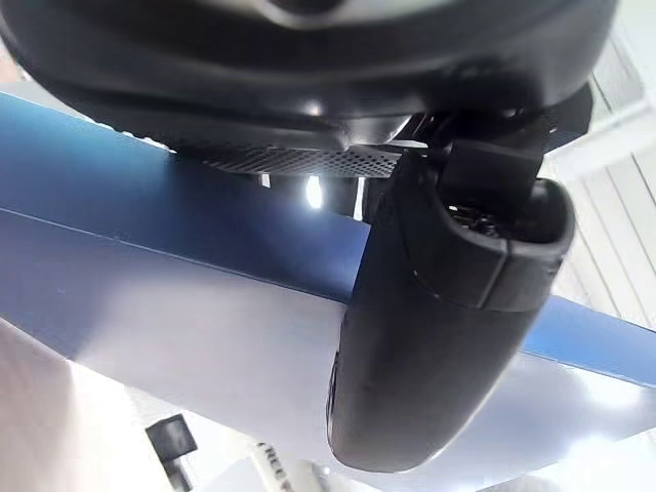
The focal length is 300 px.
> In three-dimensional space, how far apart are the spot at (228,300) and the spot at (356,338)?
A: 7.5 cm B: 4.4 cm
B: 4.4 cm
> I need to know which of the spot at (26,110) and the spot at (356,338) is farther from the camera.
A: the spot at (26,110) B: the spot at (356,338)
A: the spot at (26,110)
> Is the distance from the camera to the spot at (55,167) smaller than the distance from the camera to the spot at (460,195)?
A: Yes B: No
B: No
> So is the spot at (258,372) further from the camera than 30 cm, would you say?
A: Yes B: No
B: No
> camera to the spot at (228,300) distance pls
A: 9.0 cm B: 4.8 cm
A: 9.0 cm
> Distance from the spot at (258,372) to the spot at (55,167)?
A: 9.2 cm B: 16.8 cm
A: 9.2 cm
> How far back from the lens is the spot at (127,260)?
A: 14.4 cm B: 8.8 cm C: 23.7 cm
B: 8.8 cm
> Could you work out the distance between the spot at (460,195) and the spot at (127,260)?
A: 8.9 cm B: 2.4 cm C: 1.2 cm D: 4.6 cm
A: 8.9 cm
